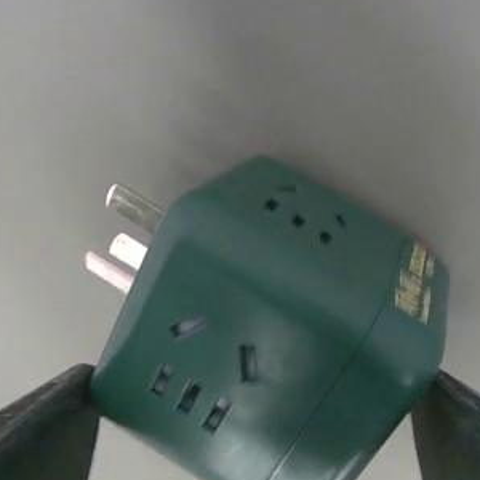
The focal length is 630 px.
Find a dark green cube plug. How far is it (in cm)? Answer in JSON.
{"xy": [276, 343], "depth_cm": 11.0}
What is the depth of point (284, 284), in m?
0.11
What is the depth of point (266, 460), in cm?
11.7
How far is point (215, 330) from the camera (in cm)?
11.2
